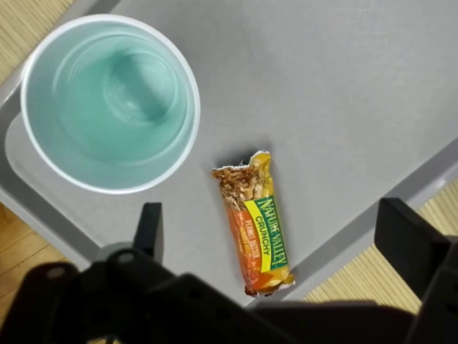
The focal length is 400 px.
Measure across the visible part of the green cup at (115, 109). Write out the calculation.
Physical size ≈ 9.2 cm
Edges: (45, 39), (175, 170)
Size in the image = √((175 - 45)² + (170 - 39)²) = 185 px
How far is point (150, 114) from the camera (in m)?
0.325
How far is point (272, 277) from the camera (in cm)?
33.9
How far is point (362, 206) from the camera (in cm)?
34.9
